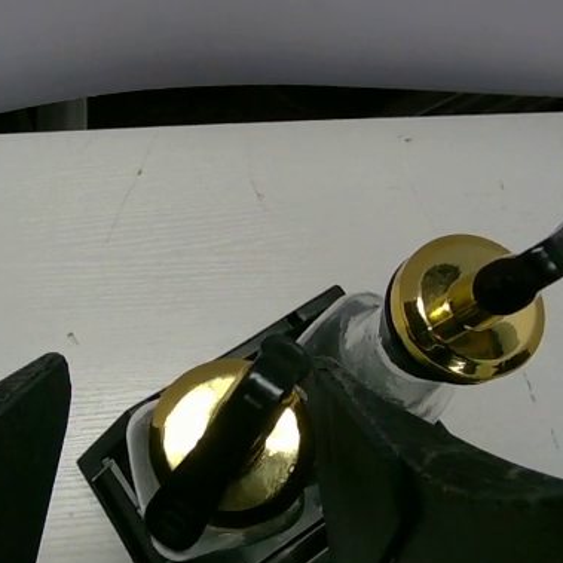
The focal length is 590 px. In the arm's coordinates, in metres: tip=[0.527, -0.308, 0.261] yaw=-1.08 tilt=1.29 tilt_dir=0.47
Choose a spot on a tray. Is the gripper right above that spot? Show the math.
Tray: pixel (112, 464)
Going straight down, the gripper lands at: (170, 478)
Gap right in the image ≈ -0.034 m
Gap up in the image ≈ 0.002 m
Image right, in the arm's axes = (cos(yaw), sin(yaw)) = (cos(-1.08), sin(-1.08)) = (0.471, -0.882)
Image up, in the arm's axes = (-sin(yaw), cos(yaw)) = (0.882, 0.471)
Move = gap right × image right + gap up × image up = -0.034 × (0.471, -0.882) + 0.002 × (0.882, 0.471) = (-0.014, 0.031) m
Goal = tip + move = (0.527, -0.308) + (-0.014, 0.031) = (0.513, -0.277) m
Length of the move = √((-0.014)² + 0.031²) = 0.034 m
Lined up (within 0.02 m)? 0.034 ≥ 0.02, so no
